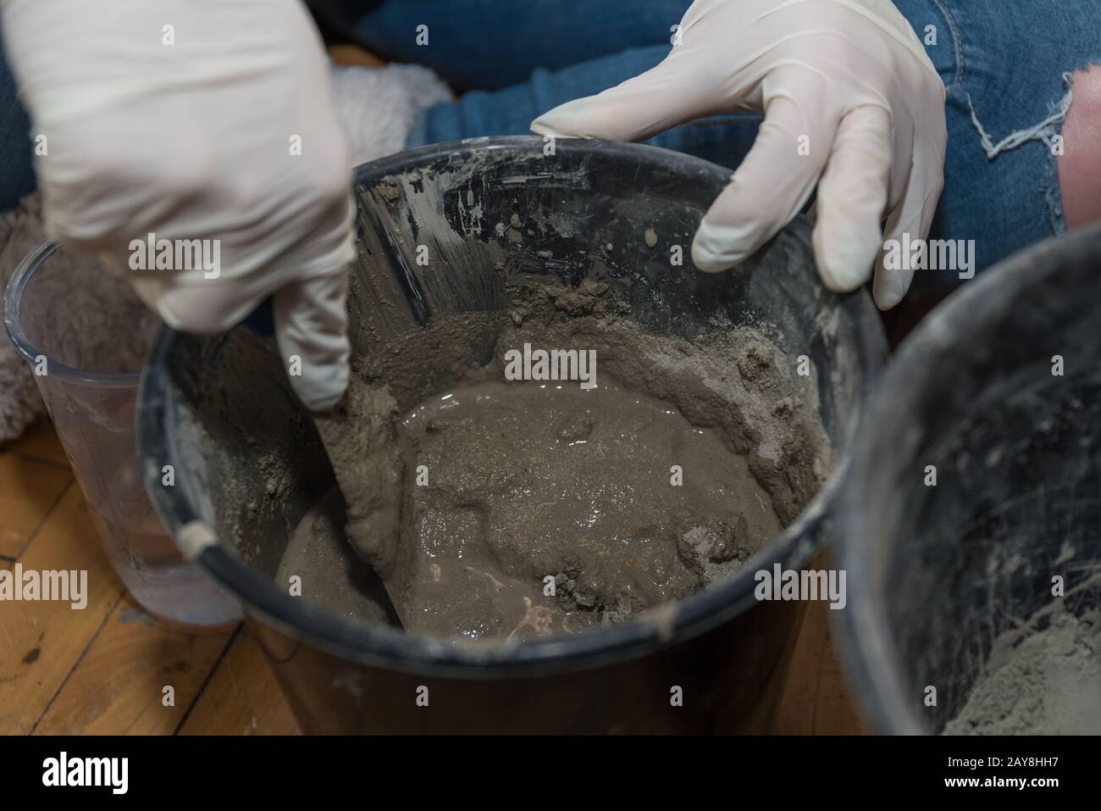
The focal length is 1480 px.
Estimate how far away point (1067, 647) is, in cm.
63.7
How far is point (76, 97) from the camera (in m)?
0.512
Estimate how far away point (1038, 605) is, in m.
0.623
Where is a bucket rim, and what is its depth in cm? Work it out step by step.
Location: (500, 653)
Endpoints: (175, 538), (852, 433)
Apparent size = sqrt((852 - 175)^2 + (538 - 433)^2) = 685 px
Actual size: about 23.9 cm
Depth = focal length * actual size / apparent size = 1480 * 23.9 / 685 = 51.6 cm
